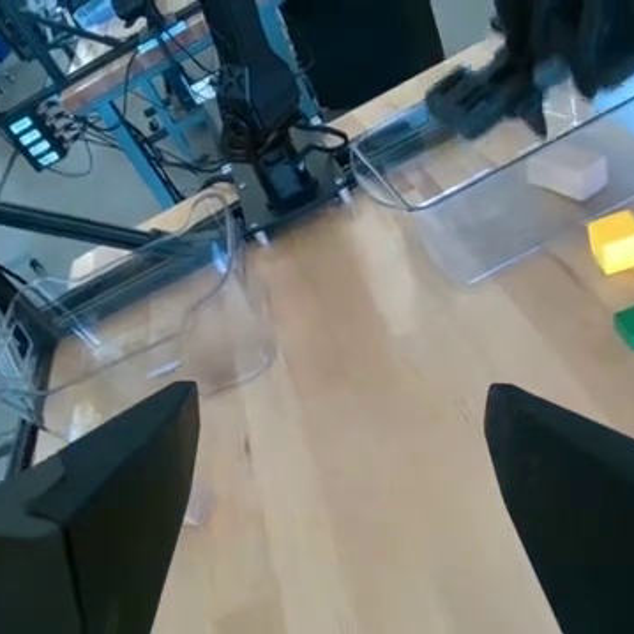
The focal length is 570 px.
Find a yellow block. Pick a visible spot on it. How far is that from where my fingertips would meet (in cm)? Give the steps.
Where the fingertips would meet: at (341, 409), depth ~ 10.9 cm
Yellow block: at (618, 237), depth ~ 40.8 cm
Ahead = object depth - fingertip depth = 40.8 - 10.9 = 29.9 cm
Right of the fingertips ~ 23.0 cm
Down from the fingertips ~ -7.2 cm
Straight-line distance = sqrt(ahead**2 + right**2 + down**2) = sqrt(29.9**2 + 23.0**2 + (-7.2)**2) = 38.4 cm
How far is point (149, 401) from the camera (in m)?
0.096
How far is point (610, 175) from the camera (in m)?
0.474
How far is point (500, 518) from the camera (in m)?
0.333
